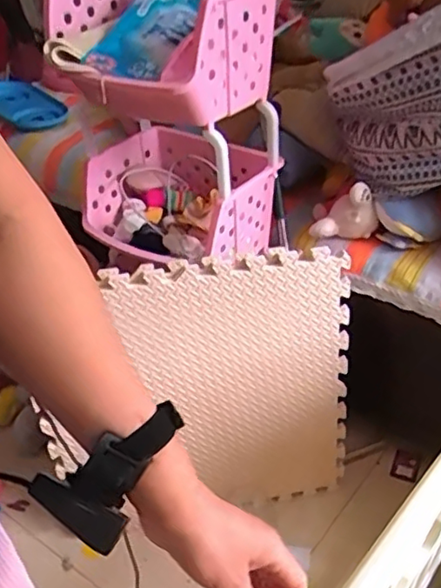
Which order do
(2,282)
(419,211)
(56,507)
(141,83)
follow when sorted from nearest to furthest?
(2,282)
(56,507)
(141,83)
(419,211)

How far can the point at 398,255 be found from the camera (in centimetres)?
120.1

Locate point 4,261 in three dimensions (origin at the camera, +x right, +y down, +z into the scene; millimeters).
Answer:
(-125, -18, 366)

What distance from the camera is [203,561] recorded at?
40.0cm

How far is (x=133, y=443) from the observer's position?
395mm

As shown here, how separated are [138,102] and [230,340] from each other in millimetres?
442

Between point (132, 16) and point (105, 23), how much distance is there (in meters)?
0.082

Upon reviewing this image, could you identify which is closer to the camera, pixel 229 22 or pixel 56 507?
pixel 56 507

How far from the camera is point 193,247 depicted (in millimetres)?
1143

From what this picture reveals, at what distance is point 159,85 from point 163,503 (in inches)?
28.72

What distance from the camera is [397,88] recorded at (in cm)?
107.2

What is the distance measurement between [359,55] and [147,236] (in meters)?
0.500

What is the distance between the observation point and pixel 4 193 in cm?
36.1

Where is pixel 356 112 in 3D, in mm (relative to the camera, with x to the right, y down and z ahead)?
(251, -329, 1145)

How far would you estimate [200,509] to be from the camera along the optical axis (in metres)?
0.407

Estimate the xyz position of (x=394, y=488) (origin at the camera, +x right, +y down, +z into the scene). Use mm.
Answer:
(420, 469, 1392)

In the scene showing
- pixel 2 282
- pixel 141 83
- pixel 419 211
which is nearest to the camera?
pixel 2 282

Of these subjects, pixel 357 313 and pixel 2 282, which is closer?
pixel 2 282

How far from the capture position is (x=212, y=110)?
1.000m

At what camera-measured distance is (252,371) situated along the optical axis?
120.4cm

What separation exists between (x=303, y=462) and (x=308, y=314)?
0.370 metres

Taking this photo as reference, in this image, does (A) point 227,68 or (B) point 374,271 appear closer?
(A) point 227,68

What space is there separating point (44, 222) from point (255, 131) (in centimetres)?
89.7
